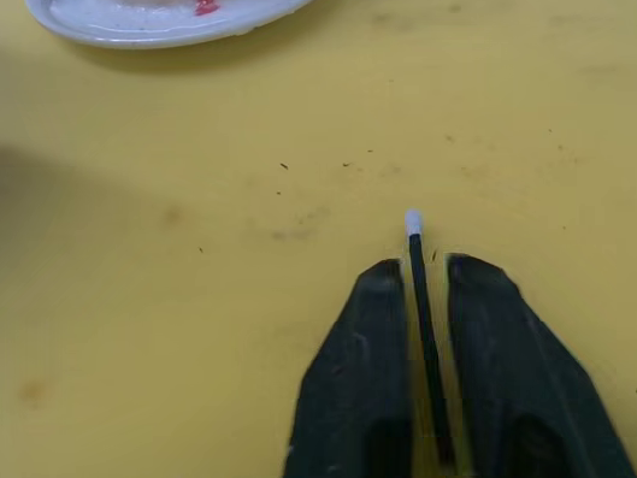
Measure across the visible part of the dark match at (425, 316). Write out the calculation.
Real size ≈ 5.8 cm
Edge pixels: (410, 211), (447, 467)
Apparent size = √((447 − 410)² + (467 − 211)²) = 259 px
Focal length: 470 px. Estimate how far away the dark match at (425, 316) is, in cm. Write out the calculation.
Distance = focal length × real size ÷ apparent size = 470 × 5.8 ÷ 259 = 10.5 cm
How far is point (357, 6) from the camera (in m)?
0.185
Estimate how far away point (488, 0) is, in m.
0.186
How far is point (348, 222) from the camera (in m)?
0.119
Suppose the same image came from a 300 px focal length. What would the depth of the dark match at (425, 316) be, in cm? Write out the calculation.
Distance = focal length × real size ÷ apparent size = 300 × 5.8 ÷ 259 = 6.7 cm
